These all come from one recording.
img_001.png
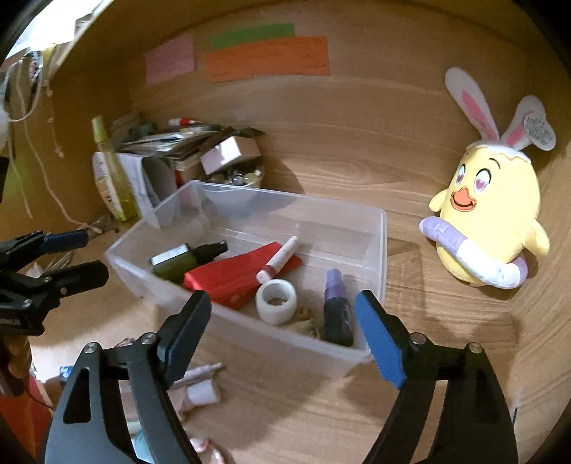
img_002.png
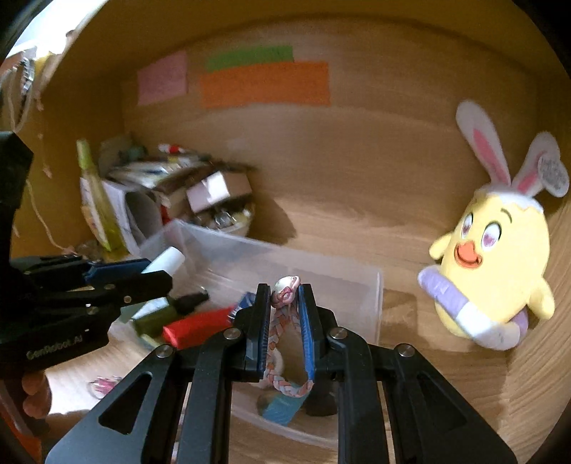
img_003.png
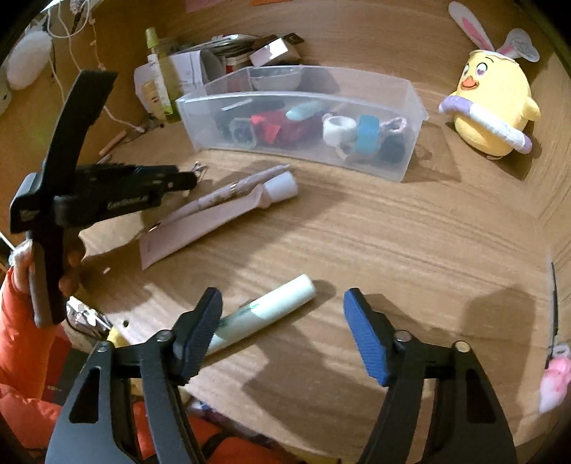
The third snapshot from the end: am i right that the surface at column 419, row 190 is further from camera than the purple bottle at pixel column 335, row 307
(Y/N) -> Y
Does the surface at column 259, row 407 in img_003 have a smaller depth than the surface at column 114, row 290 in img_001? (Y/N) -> Y
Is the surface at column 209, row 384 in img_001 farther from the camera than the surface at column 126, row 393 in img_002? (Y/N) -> Y
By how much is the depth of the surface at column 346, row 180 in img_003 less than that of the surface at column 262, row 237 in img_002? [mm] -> 194 mm
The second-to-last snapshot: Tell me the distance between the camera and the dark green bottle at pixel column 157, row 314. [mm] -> about 189 mm
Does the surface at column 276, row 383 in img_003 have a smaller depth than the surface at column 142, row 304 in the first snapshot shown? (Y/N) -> Y
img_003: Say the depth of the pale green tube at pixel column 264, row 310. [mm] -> about 113 mm
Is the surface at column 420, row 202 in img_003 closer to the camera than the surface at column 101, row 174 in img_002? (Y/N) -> Y
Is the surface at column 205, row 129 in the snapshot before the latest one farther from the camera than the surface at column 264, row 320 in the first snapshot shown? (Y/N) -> Y
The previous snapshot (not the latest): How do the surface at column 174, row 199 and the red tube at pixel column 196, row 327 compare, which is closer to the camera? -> the red tube at pixel column 196, row 327
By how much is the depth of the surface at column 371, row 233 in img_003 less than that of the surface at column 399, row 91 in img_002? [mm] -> 42 mm
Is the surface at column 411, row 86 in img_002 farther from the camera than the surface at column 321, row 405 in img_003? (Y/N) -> Y
